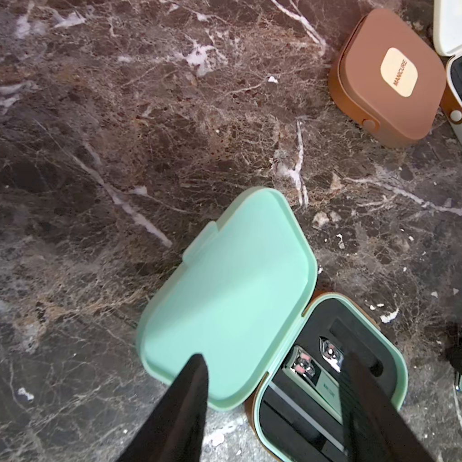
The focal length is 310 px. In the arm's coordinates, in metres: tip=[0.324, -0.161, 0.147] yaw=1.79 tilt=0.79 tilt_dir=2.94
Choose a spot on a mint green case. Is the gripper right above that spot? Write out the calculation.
Mint green case: pixel (229, 310)
Where the gripper would land: (215, 329)
Gap right in the image ≈ 0.009 m
Gap up in the image ≈ 0.008 m
Image right, in the arm's axes = (cos(yaw), sin(yaw)) = (cos(1.79), sin(1.79)) = (-0.217, 0.976)
Image up, in the arm's axes = (-sin(yaw), cos(yaw)) = (-0.976, -0.217)
Move = gap right · image right + gap up · image up = 0.009 · (-0.217, 0.976) + 0.008 · (-0.976, -0.217) = (-0.010, 0.007) m
Target = tip + move = (0.324, -0.161) + (-0.010, 0.007) = (0.314, -0.154) m
Length of the move = √((-0.010)² + 0.007²) = 0.012 m
Lined up (within 0.02 m)? 0.012 < 0.02, so yes
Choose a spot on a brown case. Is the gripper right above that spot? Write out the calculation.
Brown case: pixel (386, 87)
Where the gripper would land: (215, 329)
Gap right in the image ≈ 0.155 m
Gap up in the image ≈ 0.184 m
Image right, in the arm's axes = (cos(yaw), sin(yaw)) = (cos(1.79), sin(1.79)) = (-0.217, 0.976)
Image up, in the arm's axes = (-sin(yaw), cos(yaw)) = (-0.976, -0.217)
Move = gap right · image right + gap up · image up = 0.155 · (-0.217, 0.976) + 0.184 · (-0.976, -0.217) = (-0.213, 0.111) m
Target = tip + move = (0.324, -0.161) + (-0.213, 0.111) = (0.111, -0.050) m
Length of the move = √((-0.213)² + 0.111²) = 0.240 m
Lined up (within 0.02 m)? 0.240 ≥ 0.02, so no
